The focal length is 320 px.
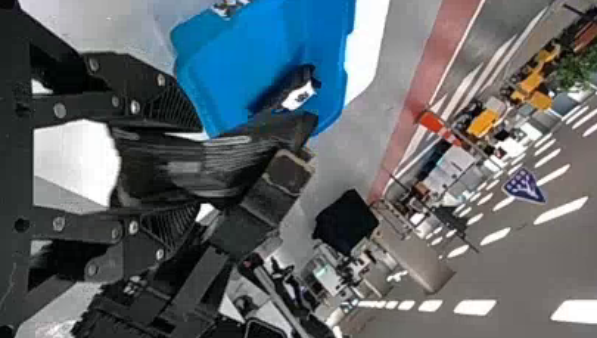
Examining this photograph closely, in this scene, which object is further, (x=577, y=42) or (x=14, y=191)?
(x=577, y=42)

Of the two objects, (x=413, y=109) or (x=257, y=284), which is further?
(x=413, y=109)

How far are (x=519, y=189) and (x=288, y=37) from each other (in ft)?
14.56

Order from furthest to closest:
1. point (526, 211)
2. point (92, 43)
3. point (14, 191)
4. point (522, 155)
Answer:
point (522, 155) > point (526, 211) > point (92, 43) > point (14, 191)

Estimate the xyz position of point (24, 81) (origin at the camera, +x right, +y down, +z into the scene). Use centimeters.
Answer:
(-7.9, -2.5, 9.1)

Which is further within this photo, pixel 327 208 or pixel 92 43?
pixel 327 208

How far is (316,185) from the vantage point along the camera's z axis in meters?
4.03

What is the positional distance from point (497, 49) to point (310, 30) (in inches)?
241.57

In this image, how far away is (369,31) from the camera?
61.7 cm

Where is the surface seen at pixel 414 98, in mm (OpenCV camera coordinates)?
(1508, -918, 4102)

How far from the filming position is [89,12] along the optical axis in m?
0.28

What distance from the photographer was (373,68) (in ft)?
2.44

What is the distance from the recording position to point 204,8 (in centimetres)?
34.7

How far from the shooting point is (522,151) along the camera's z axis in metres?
8.52

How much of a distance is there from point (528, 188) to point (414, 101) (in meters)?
1.75

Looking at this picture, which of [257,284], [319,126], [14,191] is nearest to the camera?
[14,191]

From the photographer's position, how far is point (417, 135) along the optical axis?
5736 mm

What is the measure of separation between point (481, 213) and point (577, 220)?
3.35 metres

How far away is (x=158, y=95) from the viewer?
0.14 meters

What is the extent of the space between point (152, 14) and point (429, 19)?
9.584 feet

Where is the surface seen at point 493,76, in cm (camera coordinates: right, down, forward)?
(409.9, -196.1, 662.1)

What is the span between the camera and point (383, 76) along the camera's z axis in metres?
2.91

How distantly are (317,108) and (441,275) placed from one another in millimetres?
7393
